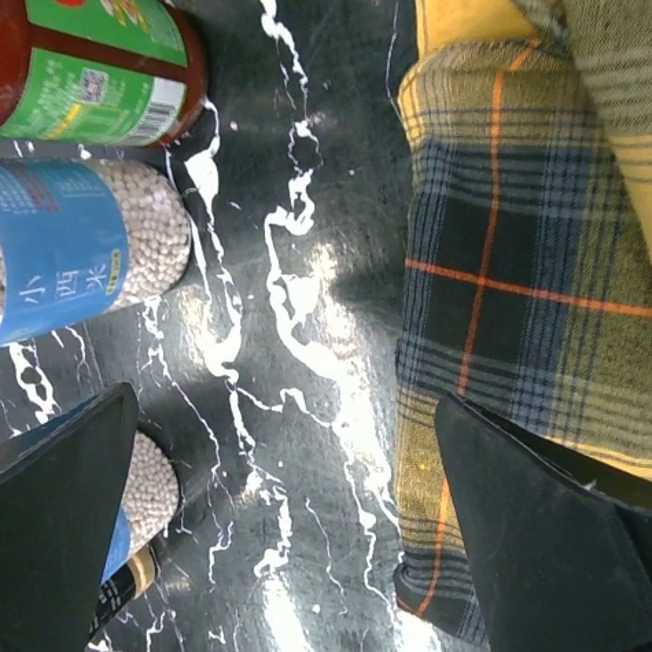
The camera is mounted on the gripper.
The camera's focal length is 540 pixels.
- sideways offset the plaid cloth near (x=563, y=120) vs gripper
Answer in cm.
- Right: 7.3cm
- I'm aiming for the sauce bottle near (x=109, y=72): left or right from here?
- Left
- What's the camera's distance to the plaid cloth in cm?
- 13.7cm
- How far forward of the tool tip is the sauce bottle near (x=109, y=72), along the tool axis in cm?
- 7.7cm
